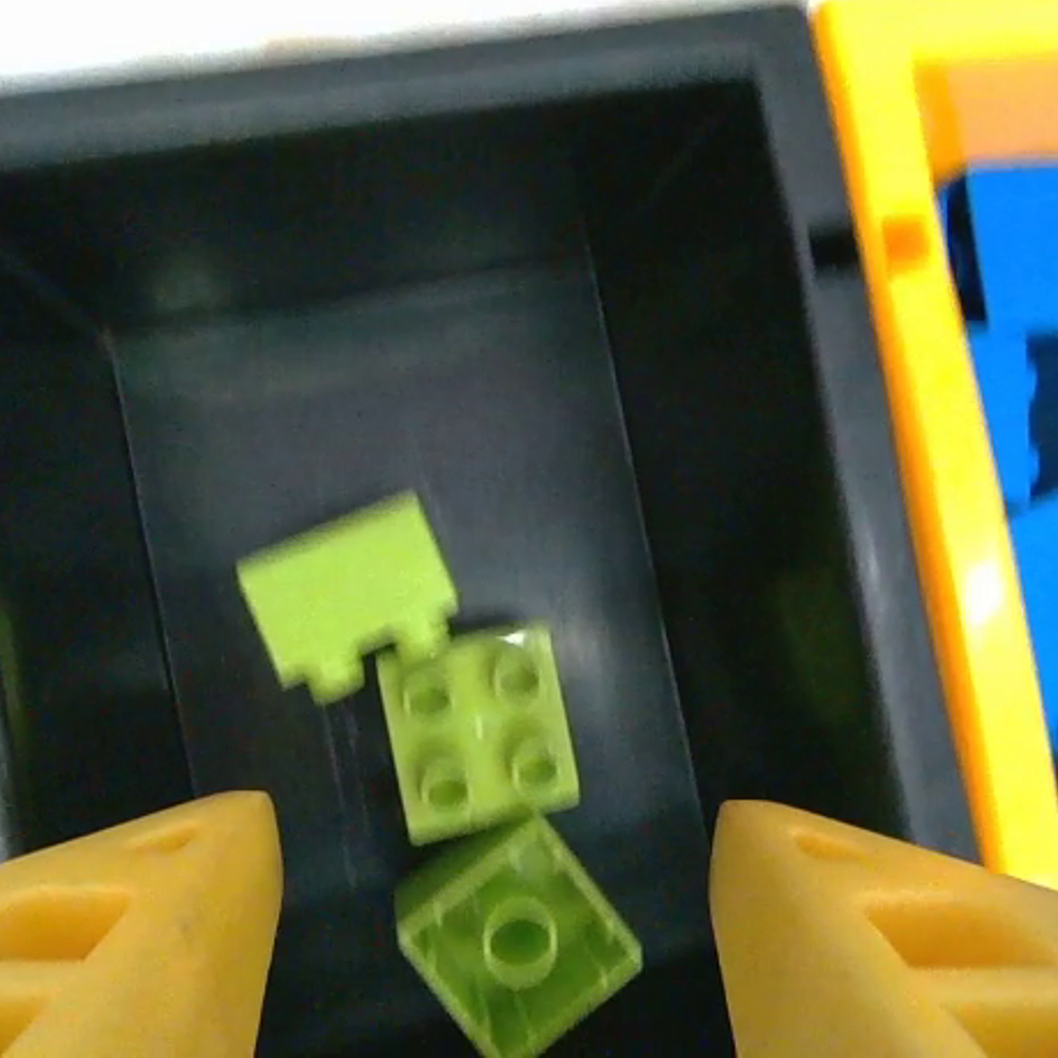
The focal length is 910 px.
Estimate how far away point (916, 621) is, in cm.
11.3
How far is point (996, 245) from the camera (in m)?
0.167
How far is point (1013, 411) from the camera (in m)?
0.165
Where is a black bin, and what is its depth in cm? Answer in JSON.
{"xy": [538, 284], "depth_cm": 18.5}
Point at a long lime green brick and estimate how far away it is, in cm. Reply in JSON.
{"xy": [512, 936], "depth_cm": 15.9}
